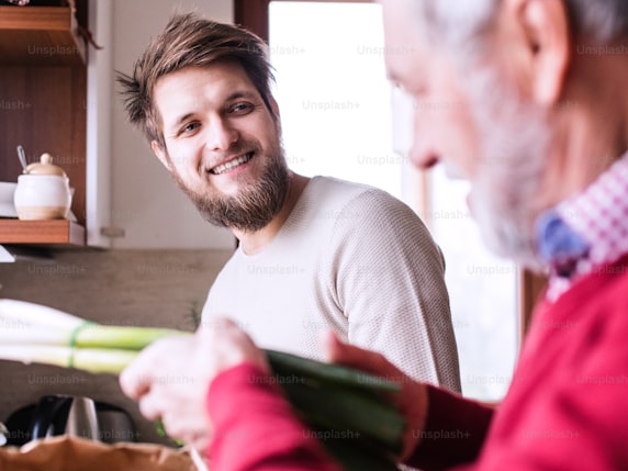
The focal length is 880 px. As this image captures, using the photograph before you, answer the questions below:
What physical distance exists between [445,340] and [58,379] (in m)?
1.41

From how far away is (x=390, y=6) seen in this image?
2.24ft

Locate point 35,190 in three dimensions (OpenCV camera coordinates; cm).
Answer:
(-54, -9, 167)

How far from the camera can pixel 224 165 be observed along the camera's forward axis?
1.61 m

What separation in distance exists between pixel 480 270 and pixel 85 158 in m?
1.37

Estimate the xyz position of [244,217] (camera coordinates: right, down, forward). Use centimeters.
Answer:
(-13, -3, 159)

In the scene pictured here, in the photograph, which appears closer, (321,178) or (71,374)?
(321,178)

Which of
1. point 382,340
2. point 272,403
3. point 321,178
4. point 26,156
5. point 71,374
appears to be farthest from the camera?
point 71,374

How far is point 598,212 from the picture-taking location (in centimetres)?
57

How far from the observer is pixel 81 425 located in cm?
210

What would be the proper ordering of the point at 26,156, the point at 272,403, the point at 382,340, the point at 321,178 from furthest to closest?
the point at 26,156
the point at 321,178
the point at 382,340
the point at 272,403

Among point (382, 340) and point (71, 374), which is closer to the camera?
point (382, 340)

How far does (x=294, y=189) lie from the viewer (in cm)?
163

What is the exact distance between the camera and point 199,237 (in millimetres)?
2389

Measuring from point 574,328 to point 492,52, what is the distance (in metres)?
0.19

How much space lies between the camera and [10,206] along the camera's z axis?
1731 mm

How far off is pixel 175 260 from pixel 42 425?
2.11 feet

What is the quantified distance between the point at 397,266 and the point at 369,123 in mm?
1473

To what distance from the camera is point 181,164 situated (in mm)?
1669

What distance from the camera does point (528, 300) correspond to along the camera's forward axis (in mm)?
2788

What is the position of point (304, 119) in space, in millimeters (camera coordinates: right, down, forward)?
(-30, -365, 2752)

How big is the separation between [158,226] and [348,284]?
1104mm
